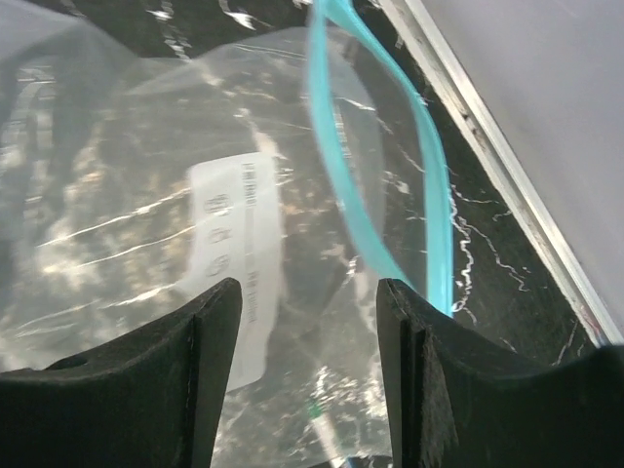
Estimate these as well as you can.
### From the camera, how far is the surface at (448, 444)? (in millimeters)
Around 67 millimeters.

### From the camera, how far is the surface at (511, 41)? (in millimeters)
Around 256 millimeters.

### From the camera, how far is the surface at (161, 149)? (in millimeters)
Around 244 millimeters.

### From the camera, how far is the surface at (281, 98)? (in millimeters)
Around 253 millimeters.

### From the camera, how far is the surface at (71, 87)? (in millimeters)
Around 240 millimeters.

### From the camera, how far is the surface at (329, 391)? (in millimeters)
Around 248 millimeters.

